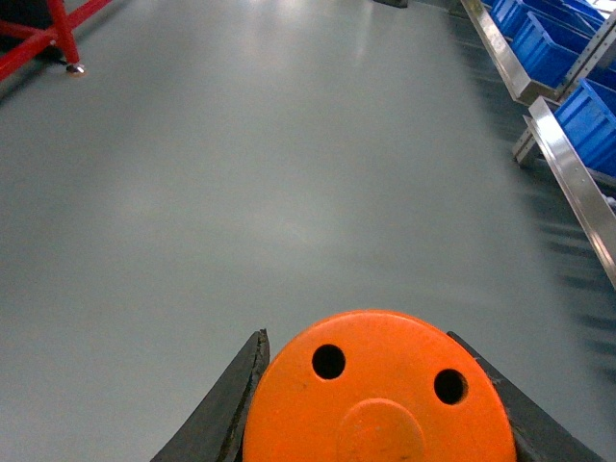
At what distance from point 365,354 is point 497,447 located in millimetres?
26

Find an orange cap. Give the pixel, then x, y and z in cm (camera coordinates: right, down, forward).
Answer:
[375, 395], at (1.0, 2.6, 6.4)

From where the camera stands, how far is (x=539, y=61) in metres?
1.734

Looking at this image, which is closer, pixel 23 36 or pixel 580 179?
pixel 580 179

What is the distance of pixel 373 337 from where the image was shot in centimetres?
6.9

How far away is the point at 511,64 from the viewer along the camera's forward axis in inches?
73.97

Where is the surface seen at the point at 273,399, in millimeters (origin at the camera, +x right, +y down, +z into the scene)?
(-7, 27, 65)

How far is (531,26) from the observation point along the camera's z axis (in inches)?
72.74

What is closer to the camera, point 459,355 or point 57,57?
point 459,355

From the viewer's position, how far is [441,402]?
7.5cm

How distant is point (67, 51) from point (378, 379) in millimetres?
2131

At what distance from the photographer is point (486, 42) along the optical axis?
2.150 metres

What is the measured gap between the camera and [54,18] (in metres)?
1.575

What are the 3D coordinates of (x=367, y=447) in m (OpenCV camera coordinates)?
(0.008, 0.033, 0.060)

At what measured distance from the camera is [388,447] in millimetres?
60

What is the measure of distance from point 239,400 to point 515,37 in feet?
7.930

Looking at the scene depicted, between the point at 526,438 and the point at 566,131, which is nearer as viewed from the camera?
the point at 526,438
